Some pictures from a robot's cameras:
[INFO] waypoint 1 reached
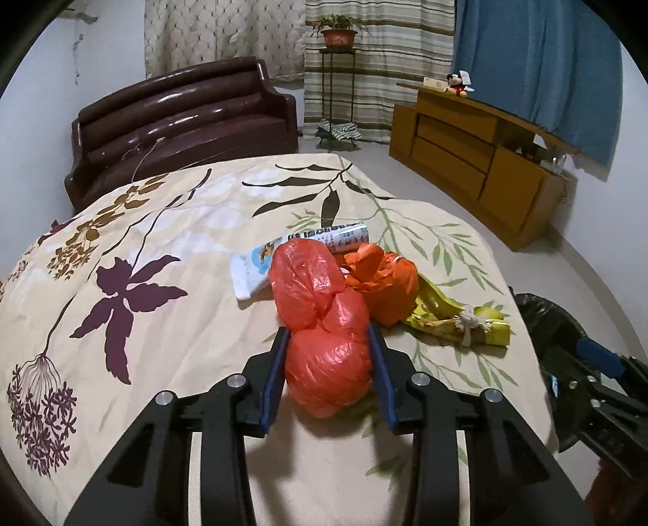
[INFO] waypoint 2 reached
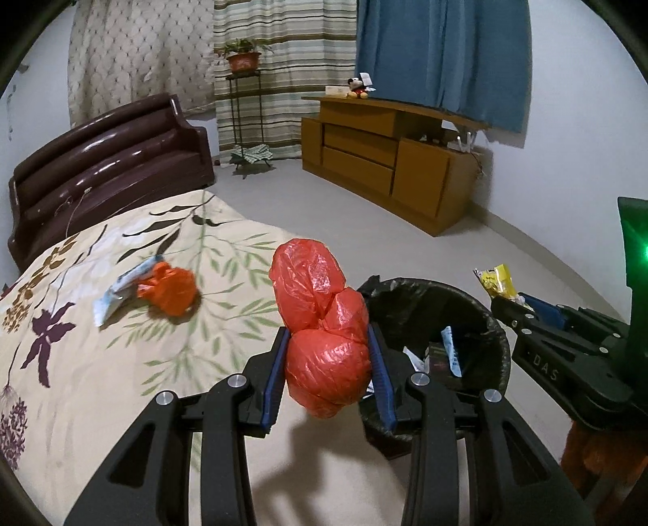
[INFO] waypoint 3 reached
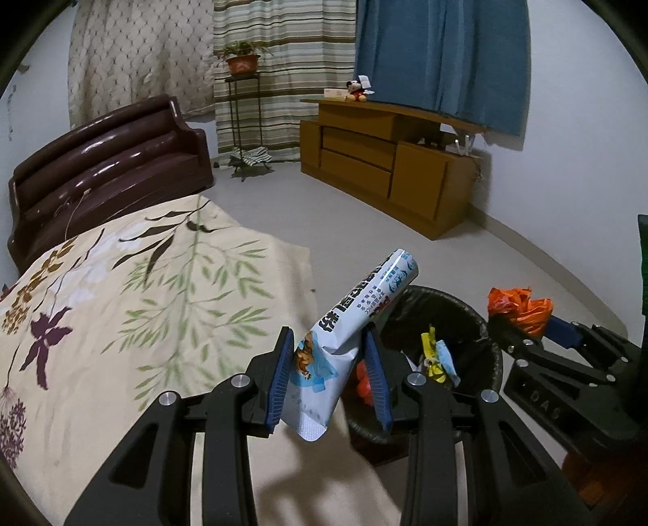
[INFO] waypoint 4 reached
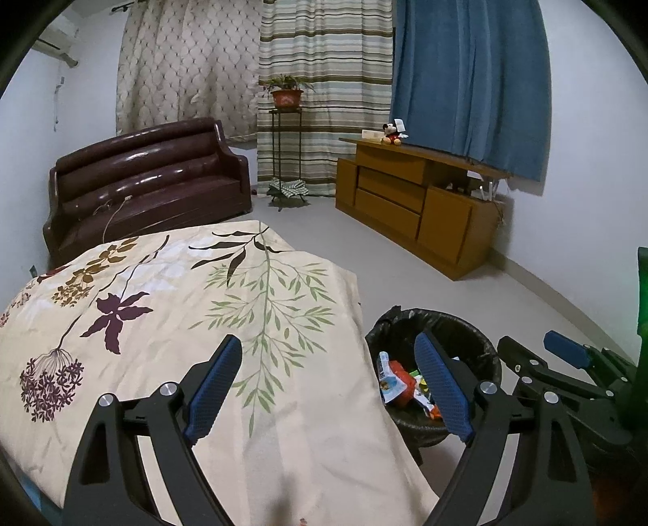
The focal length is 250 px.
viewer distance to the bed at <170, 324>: 10.1 inches.
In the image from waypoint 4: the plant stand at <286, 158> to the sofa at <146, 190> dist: 54.8 inches.
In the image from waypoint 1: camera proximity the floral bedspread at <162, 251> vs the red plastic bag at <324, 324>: The red plastic bag.
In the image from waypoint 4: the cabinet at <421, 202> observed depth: 56.1 inches.
